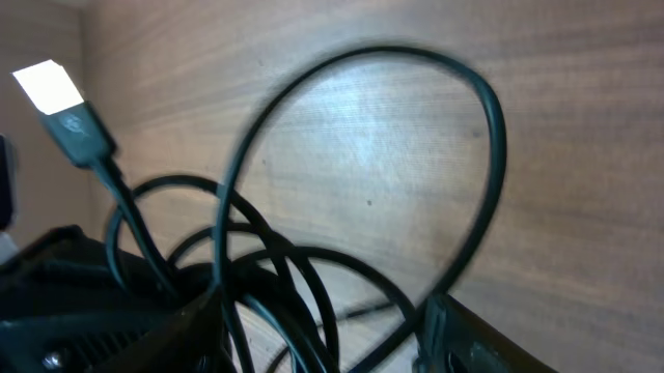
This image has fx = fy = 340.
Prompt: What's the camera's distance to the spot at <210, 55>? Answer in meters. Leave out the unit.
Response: 0.444

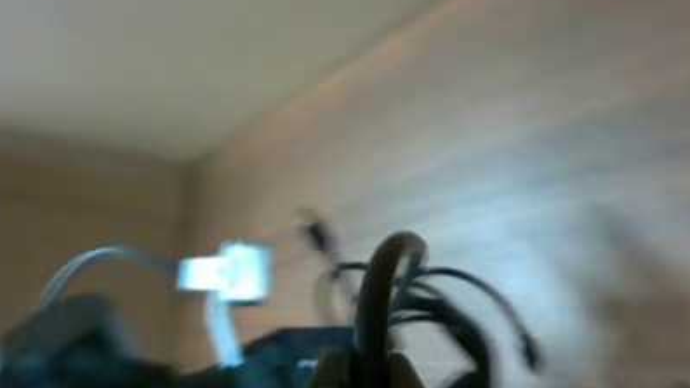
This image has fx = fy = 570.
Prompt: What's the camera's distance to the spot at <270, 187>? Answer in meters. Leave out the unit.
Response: 0.846

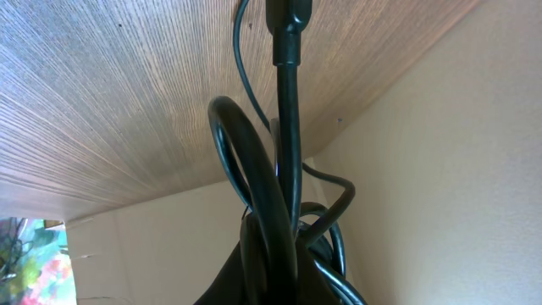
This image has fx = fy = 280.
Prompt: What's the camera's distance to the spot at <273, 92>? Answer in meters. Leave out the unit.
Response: 0.392

